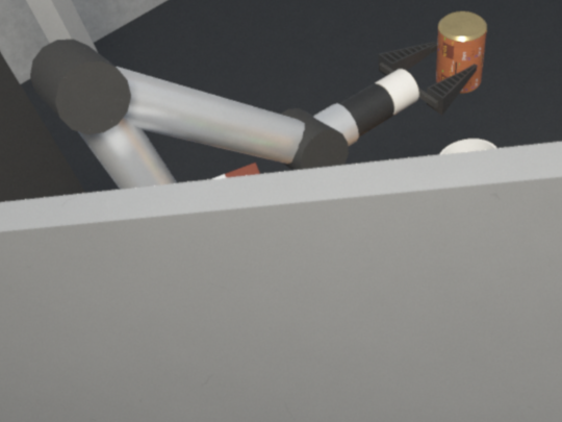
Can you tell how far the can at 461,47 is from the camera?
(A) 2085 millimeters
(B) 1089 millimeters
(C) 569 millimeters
(B) 1089 millimeters
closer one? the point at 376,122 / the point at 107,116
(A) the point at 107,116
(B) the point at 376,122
(A) the point at 107,116
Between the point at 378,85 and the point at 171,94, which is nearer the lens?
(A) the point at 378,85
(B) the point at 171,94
(B) the point at 171,94
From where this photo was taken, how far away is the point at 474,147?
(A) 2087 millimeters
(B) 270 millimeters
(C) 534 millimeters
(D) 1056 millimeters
(D) 1056 millimeters
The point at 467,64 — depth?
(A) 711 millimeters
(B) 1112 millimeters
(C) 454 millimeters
(B) 1112 millimeters
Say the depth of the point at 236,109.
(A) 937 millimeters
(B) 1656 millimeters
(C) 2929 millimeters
(A) 937 millimeters
